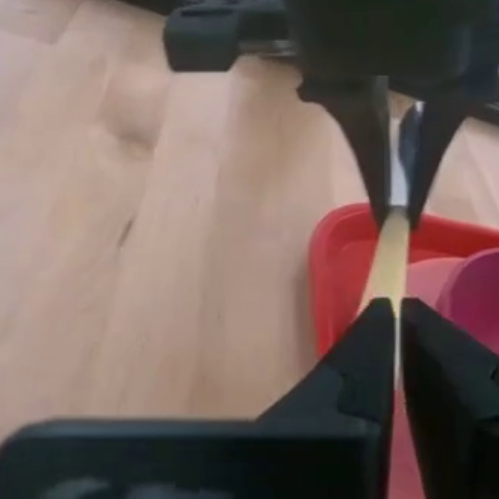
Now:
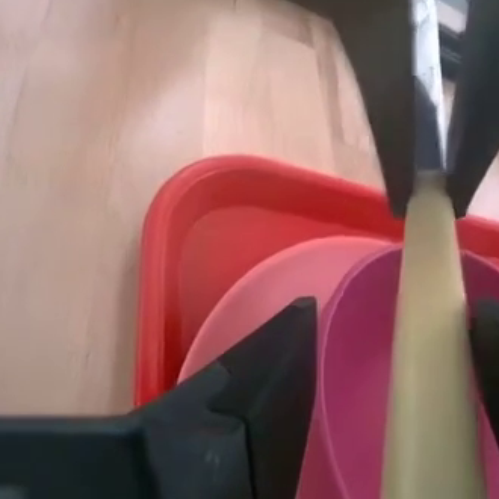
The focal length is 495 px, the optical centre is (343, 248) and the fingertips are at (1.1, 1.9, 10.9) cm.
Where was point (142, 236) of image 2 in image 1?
[307, 261]
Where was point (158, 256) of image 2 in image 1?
[319, 273]
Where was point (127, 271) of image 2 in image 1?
[300, 284]
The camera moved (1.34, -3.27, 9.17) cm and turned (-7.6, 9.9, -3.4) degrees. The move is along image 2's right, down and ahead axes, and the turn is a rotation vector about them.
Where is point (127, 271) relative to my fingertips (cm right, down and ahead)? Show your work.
Same point in image 1: (300, 284)
Lens distortion: small
Without the rotation = (300, 284) rotated by (7.6, -9.9, 3.4) degrees = (211, 213)
Parallax in x = 211 - 127 = 84 px
Pixels from centre = 211 - 343 = -132 px
Depth = (focal length × move right - pixels from centre × move ahead) / parallax = (495 × 1.34 - (-132) × 9.17) / 84 = (663.3 - (-1210.44)) / 84 = 1873.74 / 84 = 22.3 cm
Right of the camera = (x - centre x) × depth / focal length = (127 - 343) × 22.3 / 495 = -9.7 cm
Down from the camera = (y - centre y) × depth / focal length = (271 - 248) × 22.3 / 495 = 1.0 cm
From the fingertips = (right, down, depth) - fingertips = (-9.7, 1.0, 22.3) - (1.1, 1.9, 10.9) = (-10.8, -0.9, 11.4) cm
Would the fingertips close on that exact spot? no
